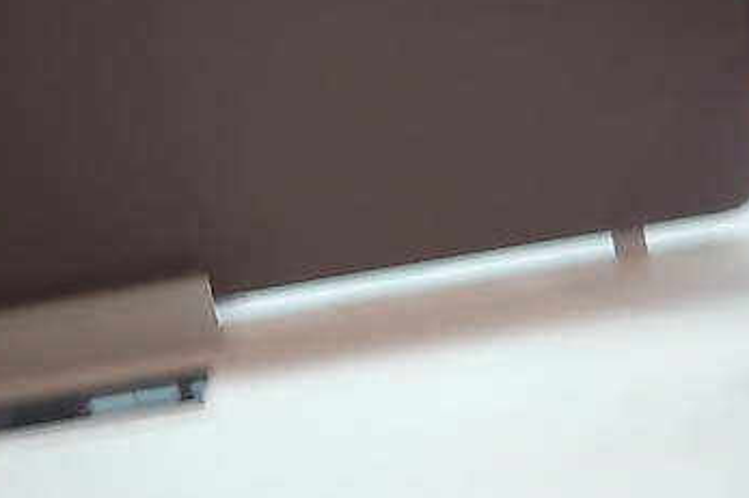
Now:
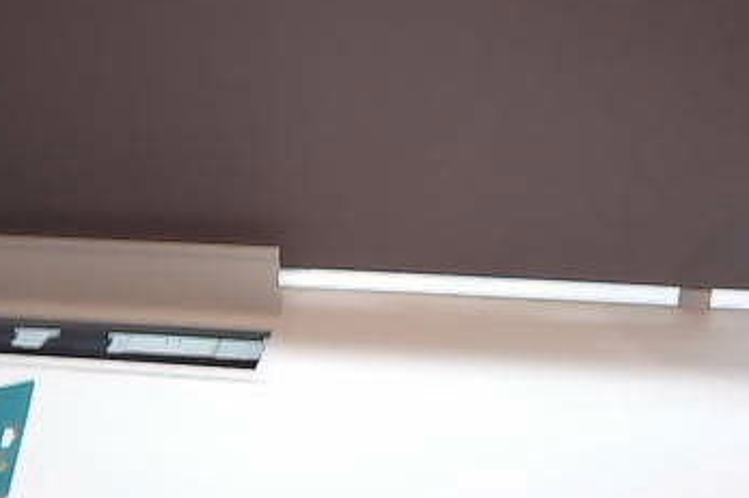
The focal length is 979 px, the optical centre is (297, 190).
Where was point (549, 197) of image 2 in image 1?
[463, 170]
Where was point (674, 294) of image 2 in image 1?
[608, 240]
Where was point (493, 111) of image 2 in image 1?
[388, 95]
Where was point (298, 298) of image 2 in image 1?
[242, 329]
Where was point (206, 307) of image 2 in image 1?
[145, 355]
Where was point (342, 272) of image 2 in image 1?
[277, 292]
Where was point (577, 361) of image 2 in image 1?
[523, 324]
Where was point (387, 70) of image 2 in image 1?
[276, 76]
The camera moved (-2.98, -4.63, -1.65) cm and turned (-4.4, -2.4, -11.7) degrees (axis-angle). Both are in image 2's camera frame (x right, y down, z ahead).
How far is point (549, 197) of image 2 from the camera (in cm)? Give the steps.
Same point in image 1: (463, 170)
Lens distortion: small
With the camera's turn undone = (463, 170) rotated by (4.4, 2.4, 11.7) degrees = (514, 133)
Disparity in y = 133 - 197 = -64 px
Pixels from centre = 133 - 190 = -57 px
Depth = (focal length * move down - pixels from centre * move ahead) / disparity = (979 * (-4.63) - (-57) * (-1.65)) / (-64) = (-4532.77 - 94.05) / (-64) = -4626.82 / (-64) = 72.3 cm
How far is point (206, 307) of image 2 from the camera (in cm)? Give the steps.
Same point in image 1: (145, 355)
Lens distortion: small
With the camera's turn undone = (145, 355) rotated by (4.4, 2.4, 11.7) degrees = (165, 249)
Disparity in y = 249 - 307 = -58 px
Pixels from centre = 249 - 190 = 59 px
Depth = (focal length * move down - pixels from centre * move ahead) / disparity = (979 * (-4.63) - 59 * (-1.65)) / (-58) = (-4532.77 - (-97.35)) / (-58) = -4435.42 / (-58) = 76.5 cm
